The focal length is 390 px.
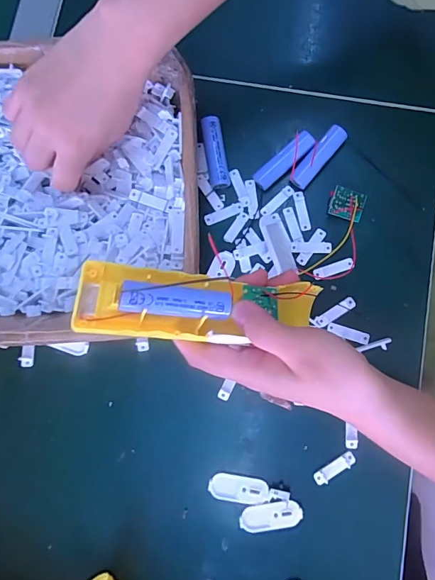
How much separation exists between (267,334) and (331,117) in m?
0.238

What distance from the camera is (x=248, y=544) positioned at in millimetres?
361

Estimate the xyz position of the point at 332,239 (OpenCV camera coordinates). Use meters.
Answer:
(0.109, -0.052, 0.345)

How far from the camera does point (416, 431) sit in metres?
0.260

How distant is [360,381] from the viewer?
0.813 ft

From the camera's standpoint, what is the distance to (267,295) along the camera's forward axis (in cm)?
27.2

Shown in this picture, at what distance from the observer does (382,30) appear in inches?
13.05

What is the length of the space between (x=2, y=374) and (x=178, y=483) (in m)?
0.181

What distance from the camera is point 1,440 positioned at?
1.302 ft

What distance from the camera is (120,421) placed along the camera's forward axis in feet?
1.248

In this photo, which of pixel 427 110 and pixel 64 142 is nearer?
pixel 64 142

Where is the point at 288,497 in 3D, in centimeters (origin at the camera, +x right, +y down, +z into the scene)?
(6.6, 16.3, 35.4)

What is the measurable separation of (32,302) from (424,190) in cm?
34.7

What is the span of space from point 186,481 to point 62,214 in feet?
0.808

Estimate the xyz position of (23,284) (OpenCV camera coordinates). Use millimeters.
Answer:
(-142, -12, 332)

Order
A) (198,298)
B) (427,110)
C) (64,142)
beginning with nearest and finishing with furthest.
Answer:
(198,298) < (64,142) < (427,110)

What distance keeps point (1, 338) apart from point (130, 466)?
157mm

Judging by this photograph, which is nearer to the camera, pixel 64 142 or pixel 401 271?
pixel 64 142

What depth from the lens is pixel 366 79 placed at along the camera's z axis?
384 millimetres

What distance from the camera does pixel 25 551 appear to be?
1.283 ft

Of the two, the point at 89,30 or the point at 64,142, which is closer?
the point at 89,30

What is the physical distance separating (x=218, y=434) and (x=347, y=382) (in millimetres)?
157

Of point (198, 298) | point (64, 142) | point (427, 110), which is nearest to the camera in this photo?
point (198, 298)
